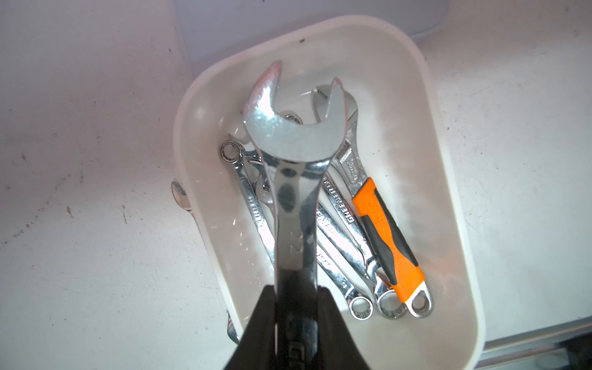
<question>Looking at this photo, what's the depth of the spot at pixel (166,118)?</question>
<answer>0.194 metres.</answer>
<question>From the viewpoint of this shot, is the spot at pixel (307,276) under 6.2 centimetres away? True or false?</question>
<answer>False.</answer>
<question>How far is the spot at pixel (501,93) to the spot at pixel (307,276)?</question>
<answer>0.227 metres.</answer>
